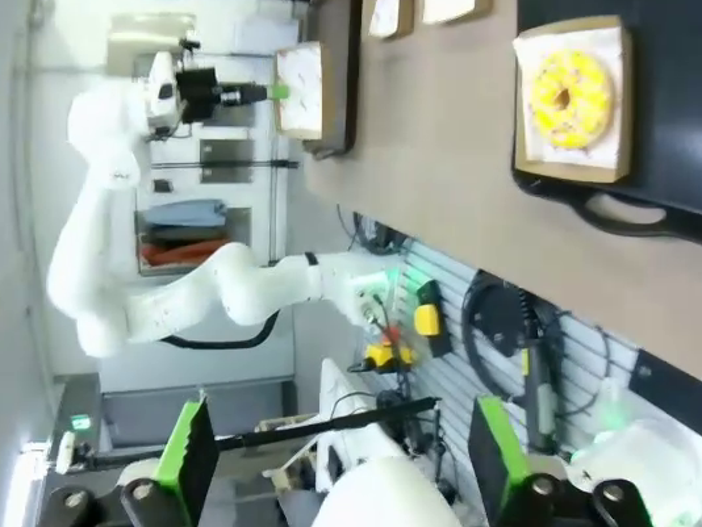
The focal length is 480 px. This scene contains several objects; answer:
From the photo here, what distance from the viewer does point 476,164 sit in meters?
0.568

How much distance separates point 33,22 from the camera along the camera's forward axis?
3.215 meters

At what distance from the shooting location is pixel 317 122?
2.261 ft

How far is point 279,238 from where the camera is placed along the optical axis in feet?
15.006

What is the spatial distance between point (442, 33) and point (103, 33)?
4113mm

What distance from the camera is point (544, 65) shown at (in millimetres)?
392

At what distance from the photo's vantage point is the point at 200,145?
4.116 metres

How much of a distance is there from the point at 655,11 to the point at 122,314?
965 mm

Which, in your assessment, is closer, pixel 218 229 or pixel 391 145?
pixel 391 145

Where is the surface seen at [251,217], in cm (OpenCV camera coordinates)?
(-94.1, -44.0, 445.2)

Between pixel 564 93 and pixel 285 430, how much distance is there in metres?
0.601

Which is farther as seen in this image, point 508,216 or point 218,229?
point 218,229

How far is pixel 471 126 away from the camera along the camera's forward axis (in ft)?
1.875

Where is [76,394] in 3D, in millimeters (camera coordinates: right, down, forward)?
(-2766, 1317, 4142)

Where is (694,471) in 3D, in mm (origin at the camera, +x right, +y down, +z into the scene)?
(384, 225, 395)

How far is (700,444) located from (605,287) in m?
0.228

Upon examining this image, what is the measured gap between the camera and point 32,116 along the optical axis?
3417mm

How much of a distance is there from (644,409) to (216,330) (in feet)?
13.946

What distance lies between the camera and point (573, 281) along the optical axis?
0.432 meters

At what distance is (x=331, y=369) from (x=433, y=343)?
514 mm

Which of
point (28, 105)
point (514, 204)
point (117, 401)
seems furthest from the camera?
point (117, 401)

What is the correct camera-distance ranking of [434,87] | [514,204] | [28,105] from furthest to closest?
[28,105]
[434,87]
[514,204]
